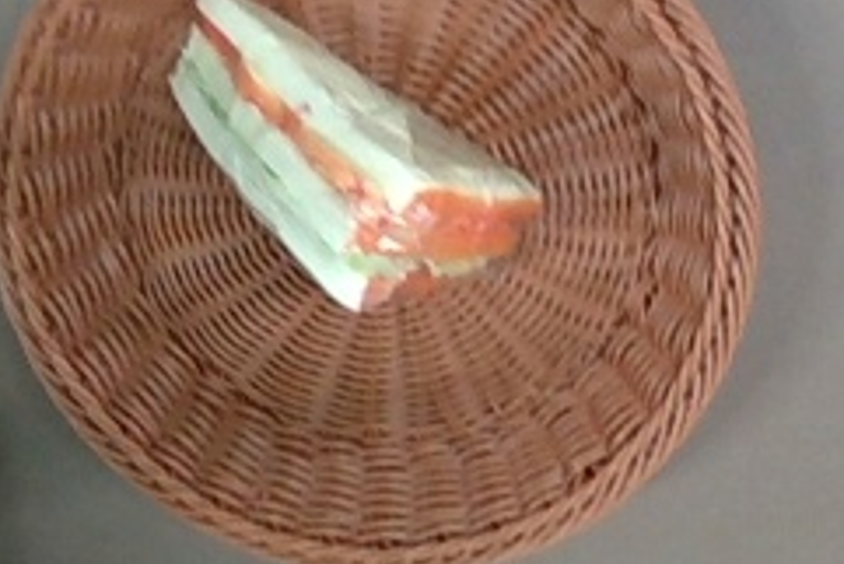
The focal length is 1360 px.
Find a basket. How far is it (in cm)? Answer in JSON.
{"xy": [478, 495], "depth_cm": 54.7}
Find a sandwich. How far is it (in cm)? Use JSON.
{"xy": [344, 145], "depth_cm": 45.2}
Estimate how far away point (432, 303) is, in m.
0.55
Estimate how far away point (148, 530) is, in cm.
59.9
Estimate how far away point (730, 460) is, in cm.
58.3
